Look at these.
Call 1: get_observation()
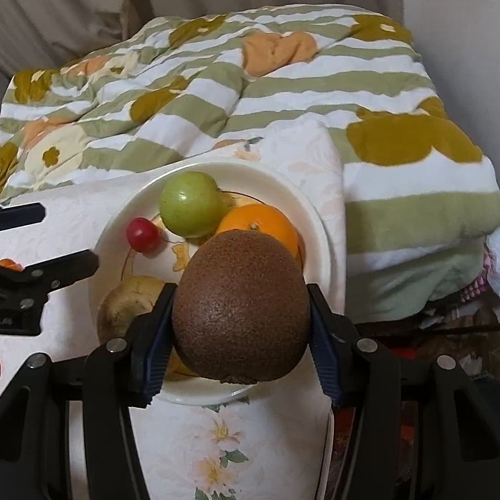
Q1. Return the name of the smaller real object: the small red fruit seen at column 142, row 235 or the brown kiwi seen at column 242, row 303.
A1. the small red fruit

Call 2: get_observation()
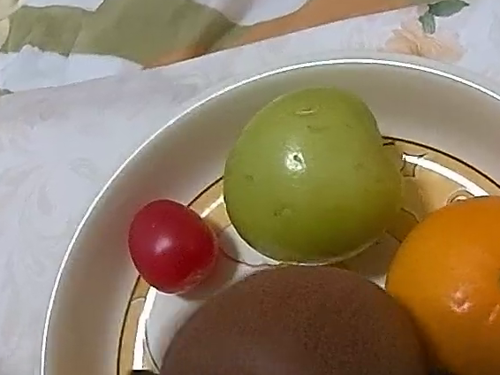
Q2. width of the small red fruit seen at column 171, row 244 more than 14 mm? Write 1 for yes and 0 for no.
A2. 1

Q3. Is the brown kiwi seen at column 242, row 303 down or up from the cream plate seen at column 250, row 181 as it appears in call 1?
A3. down

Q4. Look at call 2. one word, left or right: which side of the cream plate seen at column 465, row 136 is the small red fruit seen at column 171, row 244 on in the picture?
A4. left

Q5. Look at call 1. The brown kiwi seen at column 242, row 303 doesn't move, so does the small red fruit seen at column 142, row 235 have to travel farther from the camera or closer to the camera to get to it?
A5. closer

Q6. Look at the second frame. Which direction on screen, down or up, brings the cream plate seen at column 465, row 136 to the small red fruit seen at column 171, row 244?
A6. down

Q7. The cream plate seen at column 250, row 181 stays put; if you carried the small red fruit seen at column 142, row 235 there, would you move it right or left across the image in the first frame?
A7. right

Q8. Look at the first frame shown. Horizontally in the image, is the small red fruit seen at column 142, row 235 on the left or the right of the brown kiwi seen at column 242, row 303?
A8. left

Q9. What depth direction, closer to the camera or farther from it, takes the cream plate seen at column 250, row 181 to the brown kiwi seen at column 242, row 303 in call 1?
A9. closer

